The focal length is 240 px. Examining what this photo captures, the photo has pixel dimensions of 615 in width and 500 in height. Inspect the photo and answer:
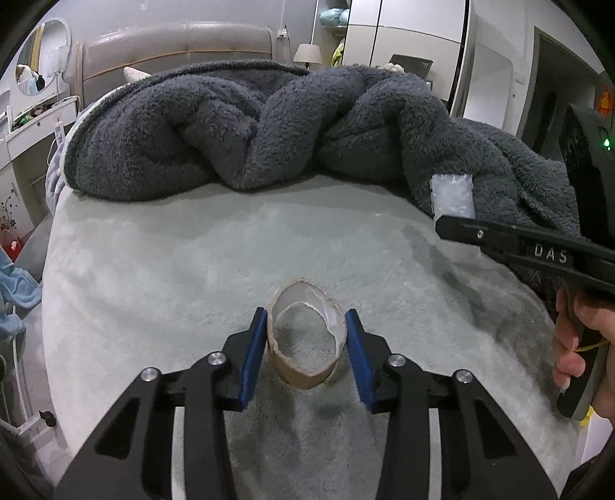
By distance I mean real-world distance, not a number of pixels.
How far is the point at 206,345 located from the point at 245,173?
0.192m

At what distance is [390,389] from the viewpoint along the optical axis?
0.209 ft

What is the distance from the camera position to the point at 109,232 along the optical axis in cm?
18.7

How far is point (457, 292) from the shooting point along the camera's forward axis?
0.570 ft

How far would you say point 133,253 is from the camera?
17.0 cm

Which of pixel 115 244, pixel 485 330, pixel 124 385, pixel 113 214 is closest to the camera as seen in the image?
pixel 124 385

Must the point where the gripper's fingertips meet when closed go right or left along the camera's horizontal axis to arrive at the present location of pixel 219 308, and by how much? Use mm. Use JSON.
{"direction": "left", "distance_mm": 56}

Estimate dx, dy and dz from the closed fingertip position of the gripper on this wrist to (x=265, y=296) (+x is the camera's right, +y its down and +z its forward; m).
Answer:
(-0.026, -0.006, 0.026)

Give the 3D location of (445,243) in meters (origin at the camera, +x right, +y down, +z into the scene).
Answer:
(0.155, -0.013, 0.229)

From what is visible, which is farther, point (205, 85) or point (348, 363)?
point (205, 85)

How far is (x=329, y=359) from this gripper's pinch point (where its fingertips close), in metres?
0.029

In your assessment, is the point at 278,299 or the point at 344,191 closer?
the point at 278,299

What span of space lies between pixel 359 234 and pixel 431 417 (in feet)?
0.550

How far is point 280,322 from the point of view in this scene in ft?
0.463

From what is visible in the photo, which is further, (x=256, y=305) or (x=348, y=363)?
(x=256, y=305)

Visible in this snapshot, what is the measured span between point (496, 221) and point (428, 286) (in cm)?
13.2

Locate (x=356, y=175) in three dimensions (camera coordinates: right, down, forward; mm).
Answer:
(70, -107, 304)

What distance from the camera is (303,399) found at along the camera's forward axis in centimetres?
10.7

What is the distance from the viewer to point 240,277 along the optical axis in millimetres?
167

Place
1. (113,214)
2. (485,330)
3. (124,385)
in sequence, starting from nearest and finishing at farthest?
(124,385), (485,330), (113,214)

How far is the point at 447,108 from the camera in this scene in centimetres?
137.6

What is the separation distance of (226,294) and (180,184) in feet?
0.552

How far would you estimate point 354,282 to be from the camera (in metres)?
0.173

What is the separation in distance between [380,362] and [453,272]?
6.50 inches

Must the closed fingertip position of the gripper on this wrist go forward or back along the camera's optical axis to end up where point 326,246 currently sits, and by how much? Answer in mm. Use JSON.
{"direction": "forward", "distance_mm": 71}

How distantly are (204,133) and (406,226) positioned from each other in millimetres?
239

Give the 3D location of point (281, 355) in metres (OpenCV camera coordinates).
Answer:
(-0.011, 0.046, 0.100)
